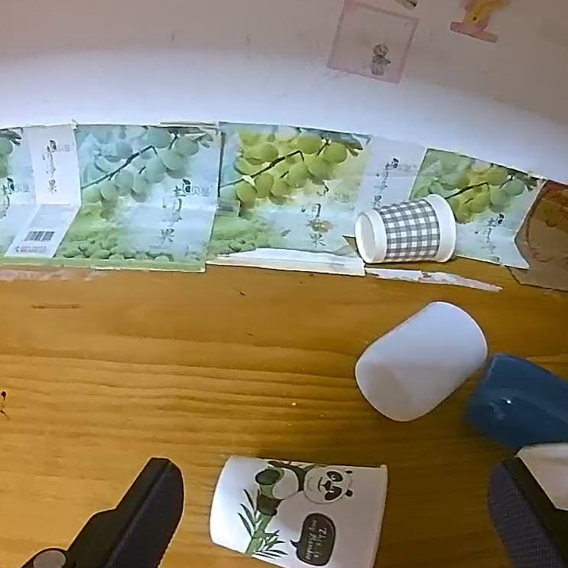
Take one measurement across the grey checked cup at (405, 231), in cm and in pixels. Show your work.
Real span ≈ 6.1 cm
Edge pixels: (404, 201), (407, 264)
Apparent span = √((407 − 404)² + (264 − 201)²) = 63 px
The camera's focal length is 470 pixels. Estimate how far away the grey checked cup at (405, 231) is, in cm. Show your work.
Depth = focal length × real span / apparent span = 470 × 6.1 / 63 = 45.5 cm
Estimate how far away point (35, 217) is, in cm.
41.4
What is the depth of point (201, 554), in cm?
24.2
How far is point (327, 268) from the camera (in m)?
0.439
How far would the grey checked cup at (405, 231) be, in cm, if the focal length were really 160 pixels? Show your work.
Depth = focal length × real span / apparent span = 160 × 6.1 / 63 = 15.5 cm
